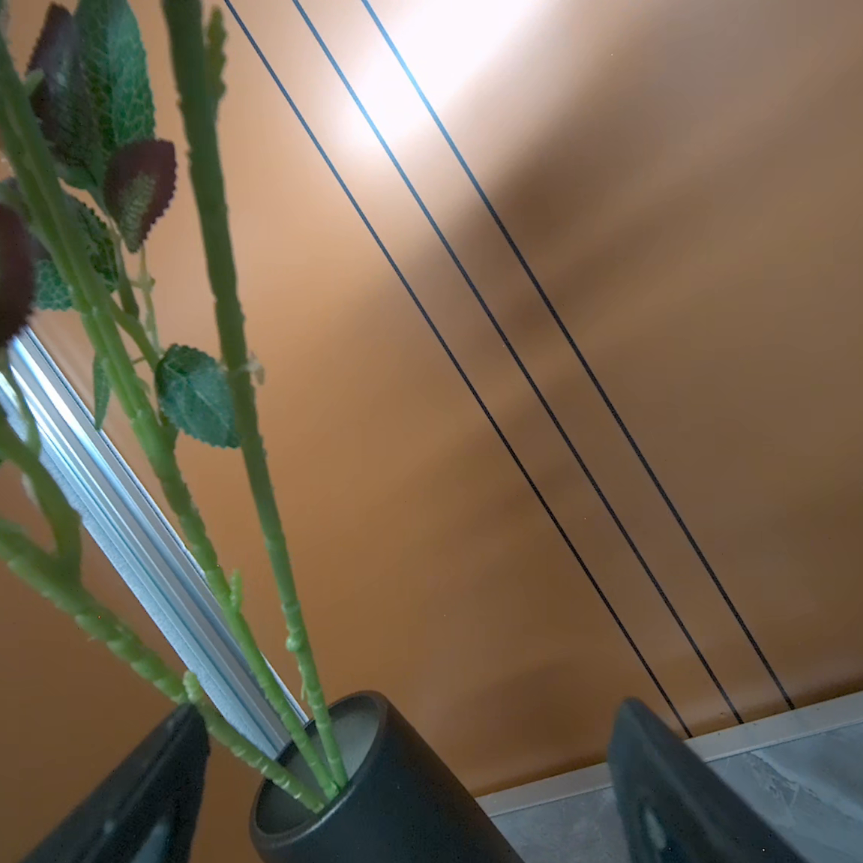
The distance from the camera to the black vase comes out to eighteen centimetres.
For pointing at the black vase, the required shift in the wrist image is down.
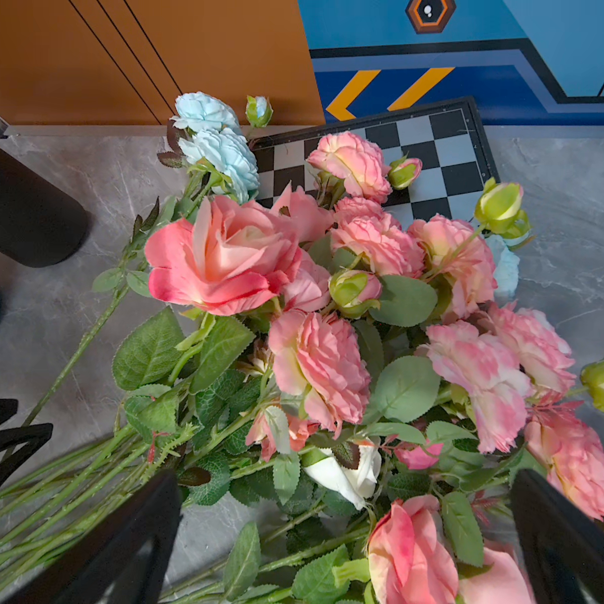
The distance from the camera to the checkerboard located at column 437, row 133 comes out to thirty-six centimetres.
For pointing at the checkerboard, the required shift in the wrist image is up.
